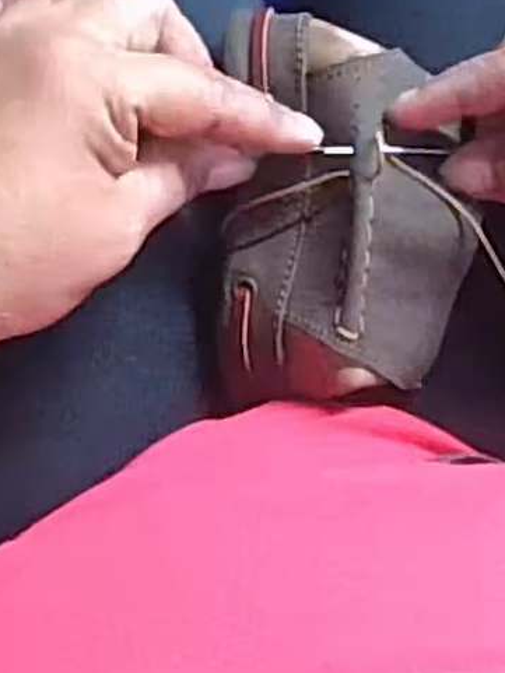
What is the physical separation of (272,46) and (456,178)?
72 millimetres

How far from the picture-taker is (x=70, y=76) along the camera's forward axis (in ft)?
0.793

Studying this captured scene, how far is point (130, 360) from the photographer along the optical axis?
330 millimetres

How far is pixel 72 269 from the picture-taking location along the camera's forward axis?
0.256 metres

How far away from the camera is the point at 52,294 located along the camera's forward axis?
0.259m

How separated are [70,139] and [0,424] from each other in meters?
0.117

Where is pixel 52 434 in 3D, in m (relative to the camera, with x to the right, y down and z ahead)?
(-0.065, 0.031, 0.326)

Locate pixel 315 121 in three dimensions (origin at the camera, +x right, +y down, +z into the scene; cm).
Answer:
(2.0, -6.8, 29.8)

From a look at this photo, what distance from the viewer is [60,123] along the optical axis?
0.241 meters

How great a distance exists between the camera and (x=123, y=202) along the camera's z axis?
26.0 cm

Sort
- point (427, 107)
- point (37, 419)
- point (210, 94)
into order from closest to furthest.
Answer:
point (210, 94) < point (427, 107) < point (37, 419)

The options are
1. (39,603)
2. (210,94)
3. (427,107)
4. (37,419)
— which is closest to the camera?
(39,603)

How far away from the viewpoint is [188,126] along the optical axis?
0.263 metres

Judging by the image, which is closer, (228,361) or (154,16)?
(154,16)

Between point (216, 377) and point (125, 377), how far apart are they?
0.099 ft

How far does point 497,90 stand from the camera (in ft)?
0.920

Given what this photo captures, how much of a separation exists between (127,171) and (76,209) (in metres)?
0.021

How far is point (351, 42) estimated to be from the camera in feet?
0.968

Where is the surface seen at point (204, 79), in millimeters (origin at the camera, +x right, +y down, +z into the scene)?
(-13, -70, 260)

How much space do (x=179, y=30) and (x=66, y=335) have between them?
10.8 centimetres

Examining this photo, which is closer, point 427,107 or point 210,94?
point 210,94

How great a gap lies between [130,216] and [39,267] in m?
0.029

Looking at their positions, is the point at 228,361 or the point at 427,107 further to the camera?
the point at 228,361
